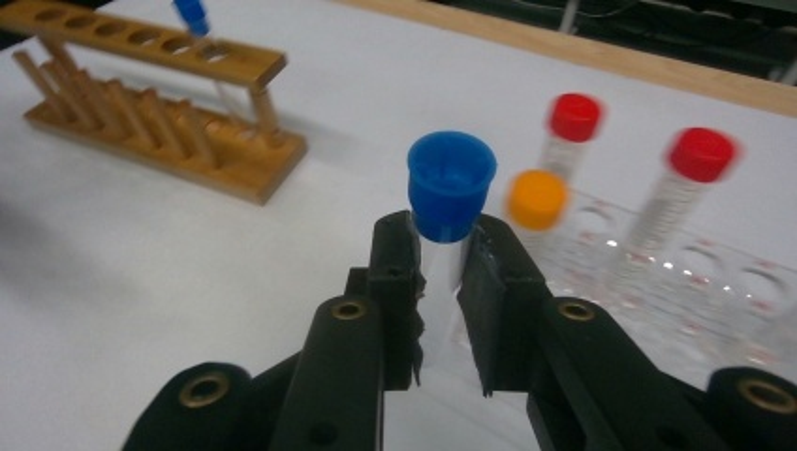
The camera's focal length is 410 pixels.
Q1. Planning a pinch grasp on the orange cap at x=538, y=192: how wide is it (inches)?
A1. 0.7 inches.

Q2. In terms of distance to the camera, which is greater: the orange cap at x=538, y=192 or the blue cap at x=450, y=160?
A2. The orange cap.

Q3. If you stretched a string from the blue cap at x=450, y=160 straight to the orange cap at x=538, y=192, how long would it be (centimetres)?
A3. 8.3 centimetres.

